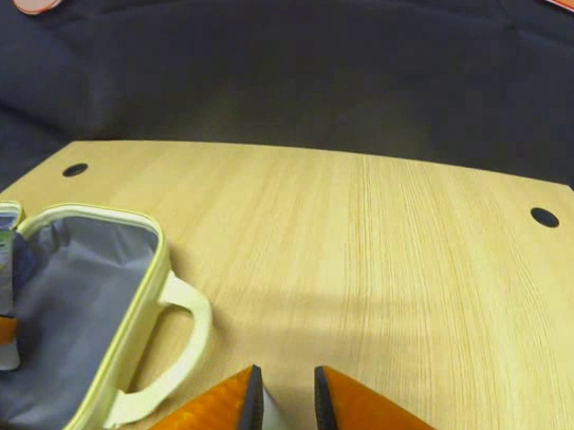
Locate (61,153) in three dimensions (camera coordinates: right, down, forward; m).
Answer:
(-0.530, -0.170, 0.666)

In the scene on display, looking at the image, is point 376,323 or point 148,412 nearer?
point 148,412

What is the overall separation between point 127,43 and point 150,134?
0.227 m

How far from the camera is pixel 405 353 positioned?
0.896ft

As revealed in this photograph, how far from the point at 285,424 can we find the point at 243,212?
312mm

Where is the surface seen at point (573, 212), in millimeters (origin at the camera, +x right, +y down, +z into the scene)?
(518, -11, 453)

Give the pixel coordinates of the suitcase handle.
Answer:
(178, 344)

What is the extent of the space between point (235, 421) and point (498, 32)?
569mm

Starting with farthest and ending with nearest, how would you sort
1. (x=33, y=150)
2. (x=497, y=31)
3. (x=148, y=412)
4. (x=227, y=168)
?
(x=33, y=150) → (x=227, y=168) → (x=497, y=31) → (x=148, y=412)

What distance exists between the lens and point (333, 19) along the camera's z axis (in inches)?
16.30

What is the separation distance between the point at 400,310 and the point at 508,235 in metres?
0.238

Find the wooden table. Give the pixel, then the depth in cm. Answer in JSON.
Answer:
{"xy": [448, 293], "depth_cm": 33.2}

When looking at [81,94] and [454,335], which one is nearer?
[454,335]

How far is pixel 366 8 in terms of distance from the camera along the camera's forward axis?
0.389 m

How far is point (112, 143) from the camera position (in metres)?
0.682

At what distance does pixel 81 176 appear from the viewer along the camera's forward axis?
0.558 m

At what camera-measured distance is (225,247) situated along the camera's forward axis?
1.317 feet

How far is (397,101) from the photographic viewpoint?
49.8 cm

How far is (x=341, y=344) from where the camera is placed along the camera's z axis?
0.286 m
